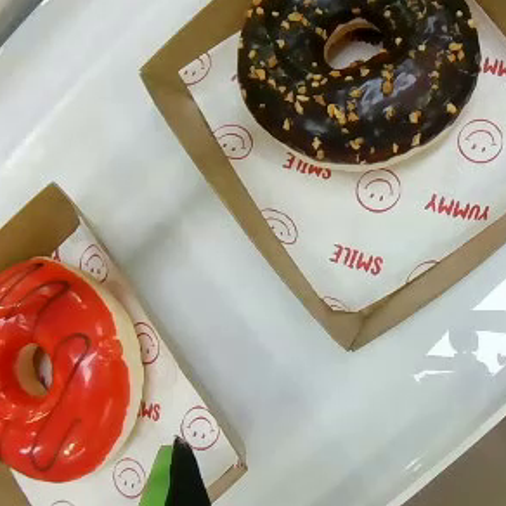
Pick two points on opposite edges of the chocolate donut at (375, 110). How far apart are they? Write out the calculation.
True size ≈ 9.0 cm
Edges: (240, 54), (479, 54)
Size in the image = 479 - 240 = 239 px
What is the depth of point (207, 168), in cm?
24.2
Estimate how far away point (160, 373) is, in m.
0.247
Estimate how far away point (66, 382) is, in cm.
23.0
